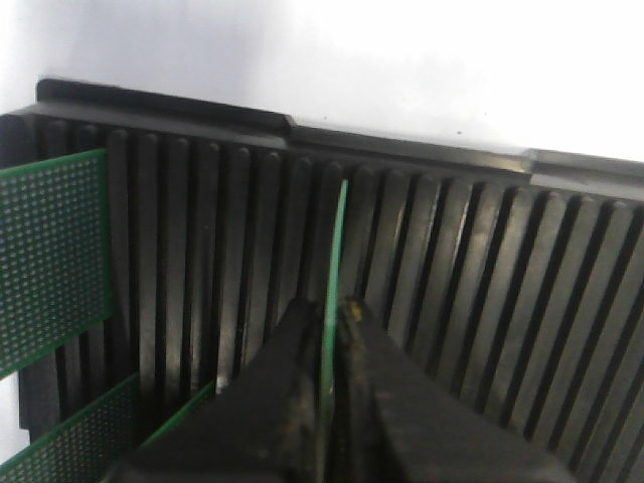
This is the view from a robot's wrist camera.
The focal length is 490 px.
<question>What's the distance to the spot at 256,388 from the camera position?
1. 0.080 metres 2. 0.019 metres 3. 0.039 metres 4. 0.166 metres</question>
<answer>1</answer>
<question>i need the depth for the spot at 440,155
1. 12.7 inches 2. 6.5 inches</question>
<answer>2</answer>
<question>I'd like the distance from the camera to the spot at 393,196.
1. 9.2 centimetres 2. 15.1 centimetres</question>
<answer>2</answer>
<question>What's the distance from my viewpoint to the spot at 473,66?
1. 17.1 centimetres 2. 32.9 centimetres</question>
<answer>1</answer>
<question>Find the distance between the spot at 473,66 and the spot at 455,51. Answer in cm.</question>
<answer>0.8 centimetres</answer>
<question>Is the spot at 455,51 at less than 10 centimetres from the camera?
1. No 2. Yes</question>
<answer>1</answer>
